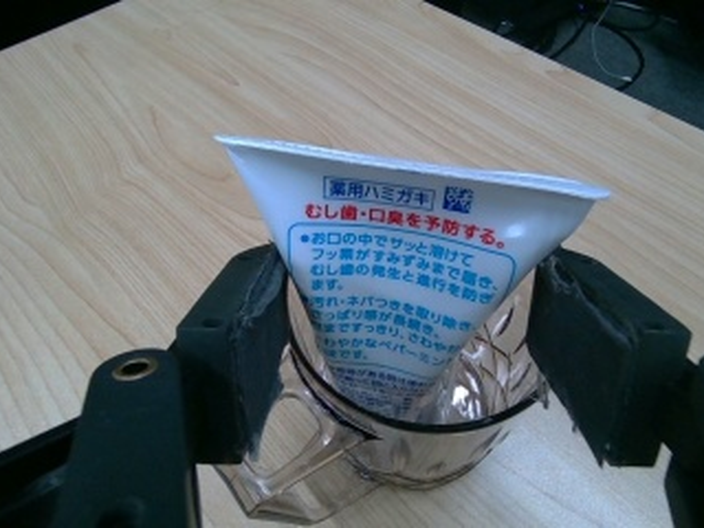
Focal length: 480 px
From the spot at (348, 214) to the white toothpaste tube seen at (405, 265) it is 1 centimetre.
Measured from the camera, the spot at (348, 214) is 7 centimetres away.
The estimated distance from the spot at (58, 73) to the spot at (577, 69) is 140 centimetres.
The white toothpaste tube seen at (405, 265) appears at a camera distance of 7 centimetres.
